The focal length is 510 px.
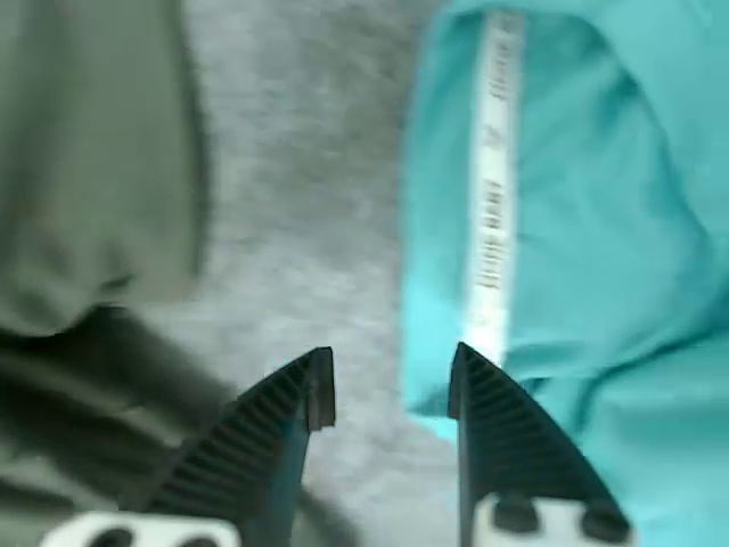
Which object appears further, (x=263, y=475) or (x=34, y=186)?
(x=34, y=186)

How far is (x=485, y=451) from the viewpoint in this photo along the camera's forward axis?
0.303 feet

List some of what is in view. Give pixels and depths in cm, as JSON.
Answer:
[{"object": "olive shirt", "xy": [80, 171], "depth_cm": 14.5}]

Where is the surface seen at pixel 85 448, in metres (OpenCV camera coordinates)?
(-0.078, 0.049, 0.146)

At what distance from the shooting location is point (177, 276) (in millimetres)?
160

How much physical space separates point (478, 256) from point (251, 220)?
2.63 inches

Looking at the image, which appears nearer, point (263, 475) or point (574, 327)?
point (263, 475)

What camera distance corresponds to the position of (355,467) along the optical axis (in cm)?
17.2

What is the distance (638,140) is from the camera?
0.435 ft

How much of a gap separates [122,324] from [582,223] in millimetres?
142

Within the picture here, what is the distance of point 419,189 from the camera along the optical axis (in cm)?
14.2

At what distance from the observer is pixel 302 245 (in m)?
0.152

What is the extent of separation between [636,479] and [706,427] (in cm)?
2.5

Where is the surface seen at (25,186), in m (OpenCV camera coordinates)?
(-0.092, -0.024, 0.141)

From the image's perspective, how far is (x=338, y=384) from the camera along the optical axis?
0.164 metres

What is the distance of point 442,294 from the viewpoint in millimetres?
148

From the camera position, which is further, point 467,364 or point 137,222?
point 137,222

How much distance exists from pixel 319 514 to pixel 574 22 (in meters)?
0.168
